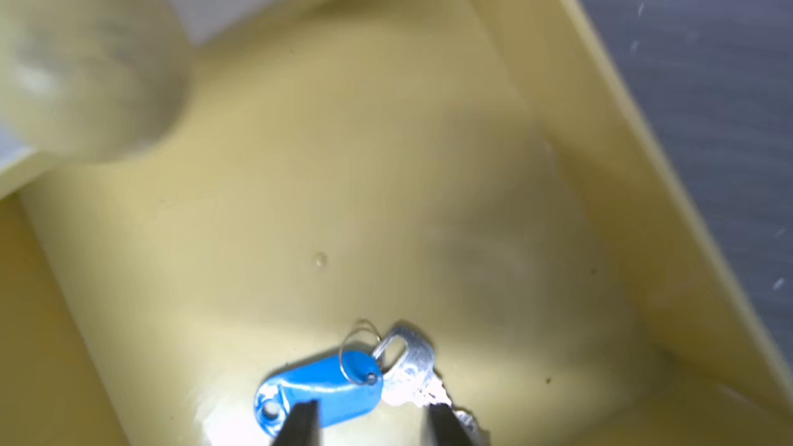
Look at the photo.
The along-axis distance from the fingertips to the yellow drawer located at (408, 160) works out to 8.3 centimeters.
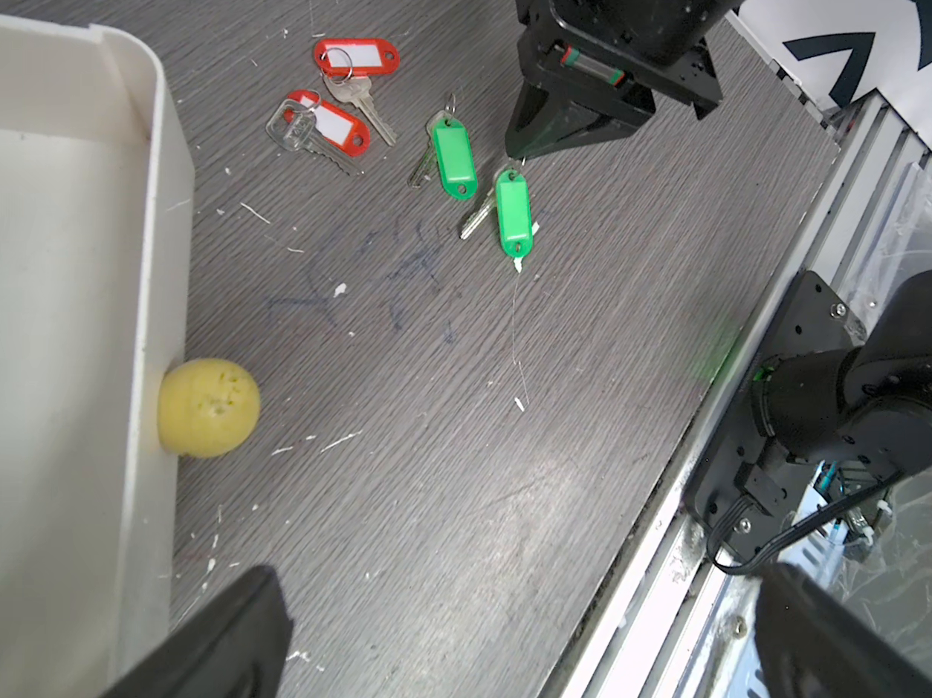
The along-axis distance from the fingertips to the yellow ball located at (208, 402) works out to 5.7 centimeters.
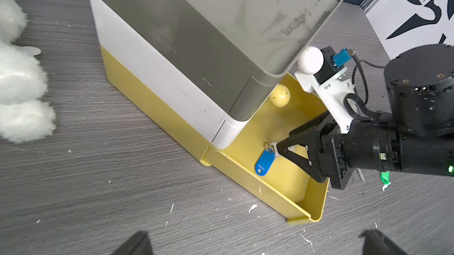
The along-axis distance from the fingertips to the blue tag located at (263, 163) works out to 23.1 centimeters.
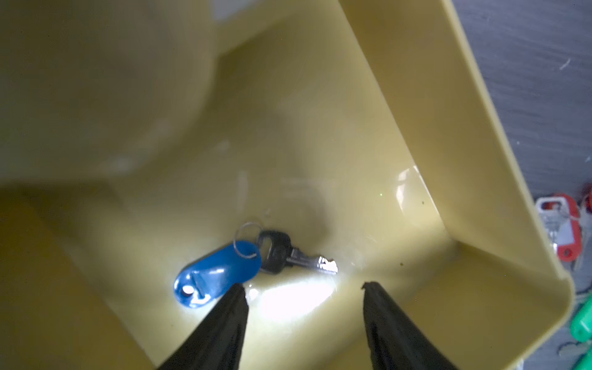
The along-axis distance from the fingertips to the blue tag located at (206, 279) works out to 1.5 centimeters.
